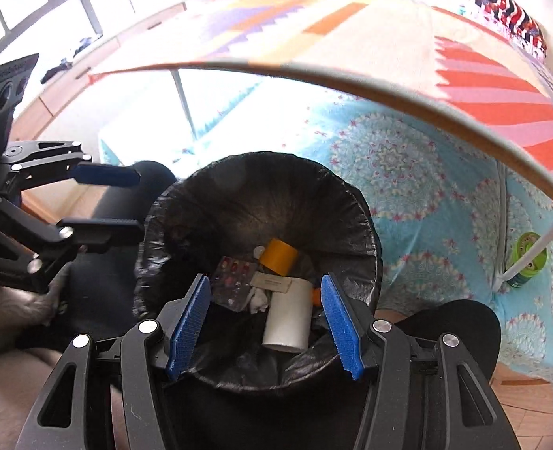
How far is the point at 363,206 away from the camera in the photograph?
20.4 centimetres

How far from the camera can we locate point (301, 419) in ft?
0.488

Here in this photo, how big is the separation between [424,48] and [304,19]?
12.8cm

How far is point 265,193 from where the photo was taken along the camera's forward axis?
283 mm

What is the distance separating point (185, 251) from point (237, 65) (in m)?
0.202

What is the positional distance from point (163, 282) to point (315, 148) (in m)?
0.344

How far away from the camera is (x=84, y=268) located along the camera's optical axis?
225 millimetres

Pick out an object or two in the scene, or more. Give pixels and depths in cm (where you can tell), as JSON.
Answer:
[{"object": "white bottle", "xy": [288, 315], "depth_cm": 28.9}, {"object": "black bag", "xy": [262, 184], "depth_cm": 27.3}, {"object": "blue patterned mat", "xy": [428, 184], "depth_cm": 36.4}, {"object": "pill blister pack", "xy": [231, 279], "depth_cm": 34.0}, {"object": "yellow tape roll", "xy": [280, 258], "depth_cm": 32.4}, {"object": "green can", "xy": [537, 263]}]

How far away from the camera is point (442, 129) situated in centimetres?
10.7

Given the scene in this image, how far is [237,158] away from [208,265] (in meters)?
0.153

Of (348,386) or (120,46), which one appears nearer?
(348,386)

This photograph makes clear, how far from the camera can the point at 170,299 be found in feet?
0.764

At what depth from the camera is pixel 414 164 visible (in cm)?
38.4

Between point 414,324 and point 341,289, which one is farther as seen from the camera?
point 414,324

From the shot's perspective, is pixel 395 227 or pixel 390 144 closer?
pixel 395 227

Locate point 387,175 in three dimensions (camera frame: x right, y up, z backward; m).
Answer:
(0.191, 0.085, -0.383)

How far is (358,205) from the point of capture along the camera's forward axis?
0.669 feet

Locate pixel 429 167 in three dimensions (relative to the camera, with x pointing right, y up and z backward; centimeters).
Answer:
(28.6, 10.6, -37.7)
